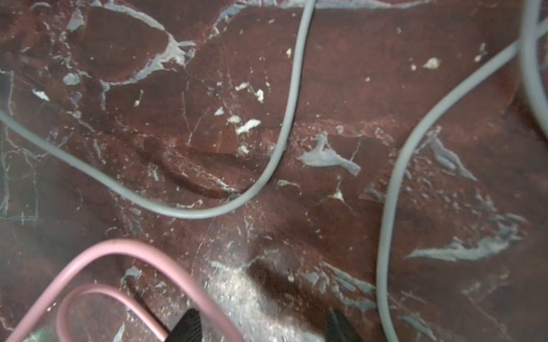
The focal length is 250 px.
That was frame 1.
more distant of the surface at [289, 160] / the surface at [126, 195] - The surface at [126, 195].
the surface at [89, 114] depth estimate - 142 mm.
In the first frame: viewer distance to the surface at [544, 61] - 92 mm.
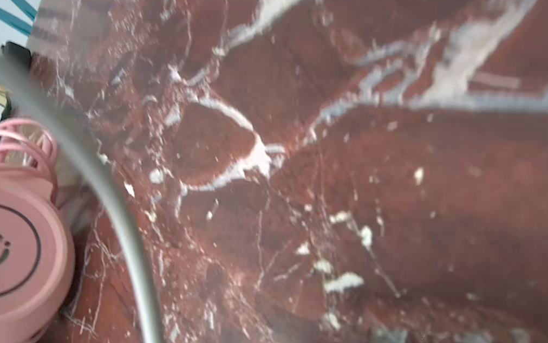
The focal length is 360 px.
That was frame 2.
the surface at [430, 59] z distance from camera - 109 mm.
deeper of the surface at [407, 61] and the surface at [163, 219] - The surface at [163, 219].
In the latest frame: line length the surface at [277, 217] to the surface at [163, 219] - 72 mm.
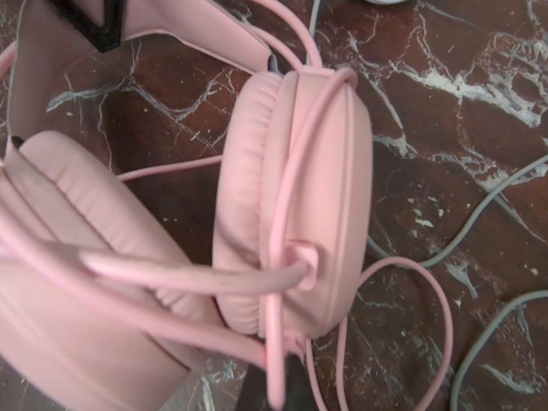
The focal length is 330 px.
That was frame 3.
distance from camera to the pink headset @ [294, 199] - 101 mm.
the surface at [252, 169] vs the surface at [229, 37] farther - The surface at [229, 37].
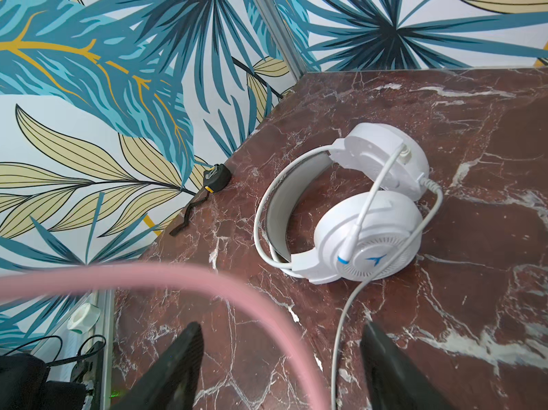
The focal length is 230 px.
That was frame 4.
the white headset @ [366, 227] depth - 182 mm.
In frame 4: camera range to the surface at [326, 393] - 218 mm.
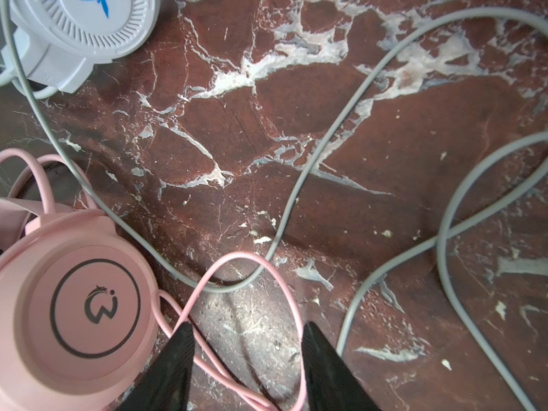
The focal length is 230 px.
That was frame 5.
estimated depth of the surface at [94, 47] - 143 mm.
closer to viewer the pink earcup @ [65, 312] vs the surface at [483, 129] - The pink earcup @ [65, 312].
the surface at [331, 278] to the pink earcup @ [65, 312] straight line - 151 mm.
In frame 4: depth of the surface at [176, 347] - 79 mm.
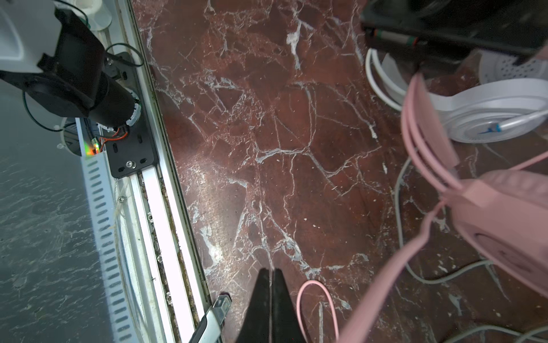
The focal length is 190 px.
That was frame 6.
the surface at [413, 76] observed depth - 177 mm.
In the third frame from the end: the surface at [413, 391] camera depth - 60 mm.
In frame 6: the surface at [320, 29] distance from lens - 332 mm.
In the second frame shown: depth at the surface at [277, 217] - 131 mm.
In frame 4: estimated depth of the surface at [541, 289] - 174 mm.
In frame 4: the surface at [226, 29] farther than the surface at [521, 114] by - 307 mm.
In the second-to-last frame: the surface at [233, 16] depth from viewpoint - 165 mm.
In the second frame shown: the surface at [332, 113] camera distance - 127 mm.
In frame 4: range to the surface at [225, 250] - 411 mm.
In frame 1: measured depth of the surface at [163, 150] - 130 mm.
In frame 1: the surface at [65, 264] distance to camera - 149 mm.
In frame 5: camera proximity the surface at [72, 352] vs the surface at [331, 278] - The surface at [72, 352].
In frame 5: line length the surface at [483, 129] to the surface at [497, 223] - 48 mm.
